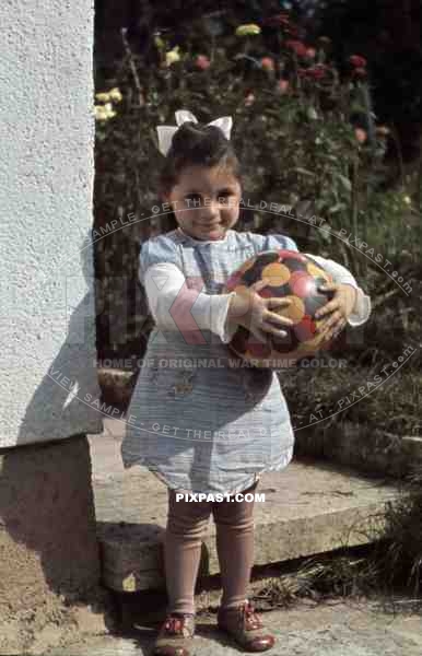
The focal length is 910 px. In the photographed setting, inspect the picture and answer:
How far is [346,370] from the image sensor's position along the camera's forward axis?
4.01 m

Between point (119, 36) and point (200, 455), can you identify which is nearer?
point (200, 455)

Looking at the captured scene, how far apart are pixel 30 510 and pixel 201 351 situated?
2.11 feet

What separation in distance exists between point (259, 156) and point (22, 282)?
2564mm

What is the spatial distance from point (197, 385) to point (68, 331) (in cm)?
39

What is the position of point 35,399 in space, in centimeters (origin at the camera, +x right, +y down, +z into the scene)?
(-48, 19, 246)

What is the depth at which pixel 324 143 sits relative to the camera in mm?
4723

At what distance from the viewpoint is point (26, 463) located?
249cm

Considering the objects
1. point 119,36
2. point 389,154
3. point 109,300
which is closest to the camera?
point 109,300

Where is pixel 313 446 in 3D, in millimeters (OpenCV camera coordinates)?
(419, 487, 3725)

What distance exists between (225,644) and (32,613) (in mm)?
542

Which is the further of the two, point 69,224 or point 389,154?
point 389,154

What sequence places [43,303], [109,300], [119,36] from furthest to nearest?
[119,36], [109,300], [43,303]

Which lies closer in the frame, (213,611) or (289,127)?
(213,611)

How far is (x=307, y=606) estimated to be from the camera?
2838 millimetres

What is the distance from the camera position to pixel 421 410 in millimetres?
3516

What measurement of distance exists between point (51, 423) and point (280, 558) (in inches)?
33.5

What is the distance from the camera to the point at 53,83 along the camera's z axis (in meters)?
2.41

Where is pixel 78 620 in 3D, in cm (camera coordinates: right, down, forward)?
(-37, 82, 255)

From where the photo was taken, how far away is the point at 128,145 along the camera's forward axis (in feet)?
15.5

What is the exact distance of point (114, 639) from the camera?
2.55 m

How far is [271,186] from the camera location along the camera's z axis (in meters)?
4.75

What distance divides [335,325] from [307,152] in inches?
99.3
